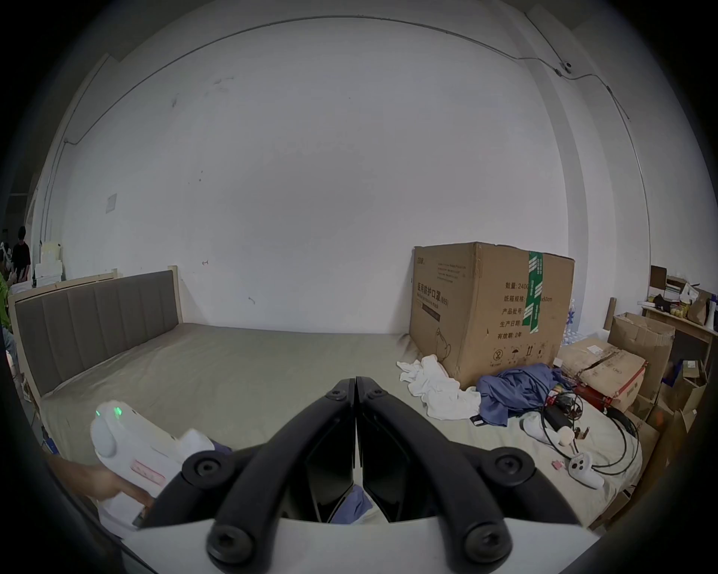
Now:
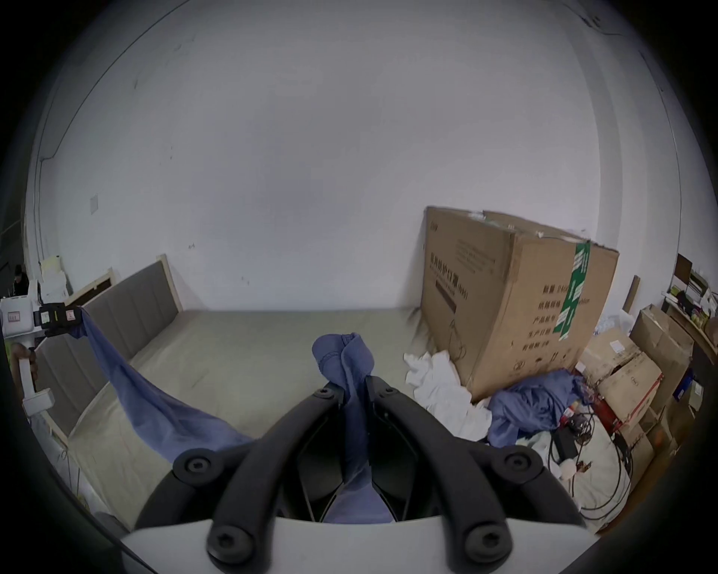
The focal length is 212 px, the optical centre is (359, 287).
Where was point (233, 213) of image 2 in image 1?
[250, 238]
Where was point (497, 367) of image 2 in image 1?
[478, 355]
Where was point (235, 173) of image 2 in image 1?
[257, 204]
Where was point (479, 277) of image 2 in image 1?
[455, 283]
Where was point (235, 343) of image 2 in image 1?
[238, 350]
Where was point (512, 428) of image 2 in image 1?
[502, 407]
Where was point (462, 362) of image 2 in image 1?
[448, 359]
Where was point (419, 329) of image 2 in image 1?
[409, 347]
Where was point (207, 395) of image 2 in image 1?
[210, 385]
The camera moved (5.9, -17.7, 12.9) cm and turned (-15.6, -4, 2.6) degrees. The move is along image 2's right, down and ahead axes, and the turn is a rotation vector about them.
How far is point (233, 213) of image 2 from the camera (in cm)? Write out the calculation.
Same point in image 1: (250, 238)
Lens distortion: too large to triangulate
Estimated depth ≈ 89.7 cm
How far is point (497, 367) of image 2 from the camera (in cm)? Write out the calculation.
Same point in image 1: (478, 355)
Lens distortion: too large to triangulate
Estimated depth ≈ 46.4 cm
